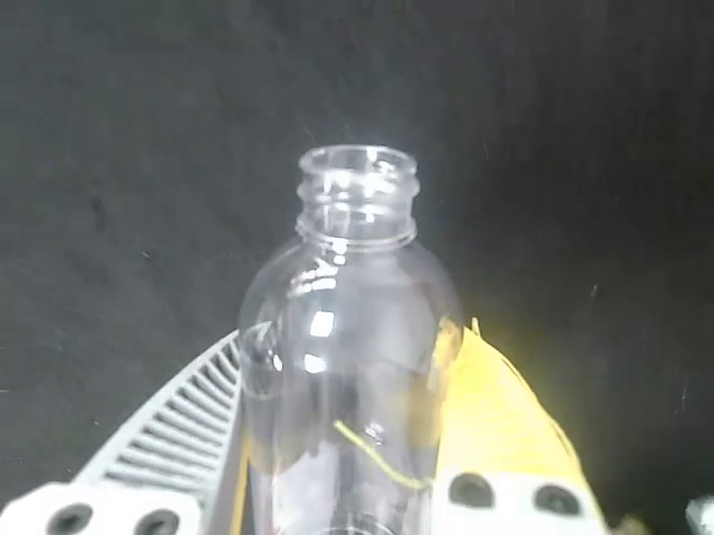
Query: 0.44m: is the surface at 584,439 farther than that from the camera?
Result: no
Query: The surface at 563,237 and the surface at 45,386: which is further from the camera?
Result: the surface at 45,386
Query: What is the direct line distance between the surface at 45,386 and the surface at 445,54?
Result: 0.232m
Query: How far off is the surface at 695,383 from the surface at 589,220?
Result: 0.073m
